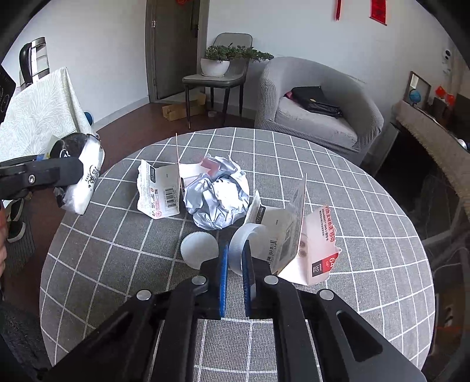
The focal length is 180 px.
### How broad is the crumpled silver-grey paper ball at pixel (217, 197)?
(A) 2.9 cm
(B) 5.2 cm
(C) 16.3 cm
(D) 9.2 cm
(B)

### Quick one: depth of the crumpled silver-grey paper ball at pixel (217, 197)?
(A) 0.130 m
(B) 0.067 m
(A)

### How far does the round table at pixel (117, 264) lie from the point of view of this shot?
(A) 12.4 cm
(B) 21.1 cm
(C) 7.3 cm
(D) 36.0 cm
(A)

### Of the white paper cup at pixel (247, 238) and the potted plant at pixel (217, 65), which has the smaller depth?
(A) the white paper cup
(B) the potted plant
(A)

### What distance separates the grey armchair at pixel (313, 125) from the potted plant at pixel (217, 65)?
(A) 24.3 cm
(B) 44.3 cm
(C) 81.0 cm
(C)

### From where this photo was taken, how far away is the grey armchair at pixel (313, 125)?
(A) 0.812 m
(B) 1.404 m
(A)

